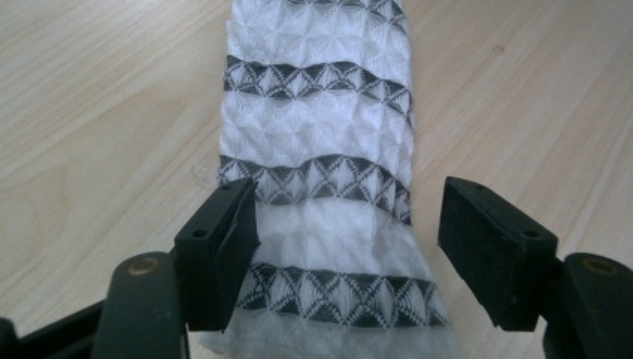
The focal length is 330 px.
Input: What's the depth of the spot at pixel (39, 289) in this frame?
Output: around 11.3 centimetres
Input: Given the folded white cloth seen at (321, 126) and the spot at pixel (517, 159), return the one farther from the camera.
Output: the spot at pixel (517, 159)
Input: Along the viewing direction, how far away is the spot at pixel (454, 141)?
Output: around 13.7 centimetres
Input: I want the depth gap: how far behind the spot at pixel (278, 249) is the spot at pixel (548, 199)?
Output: around 3.1 centimetres
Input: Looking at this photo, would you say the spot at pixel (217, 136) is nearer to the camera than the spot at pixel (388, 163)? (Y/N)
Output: N
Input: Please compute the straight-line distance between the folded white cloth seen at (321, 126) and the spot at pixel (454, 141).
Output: around 6.6 centimetres
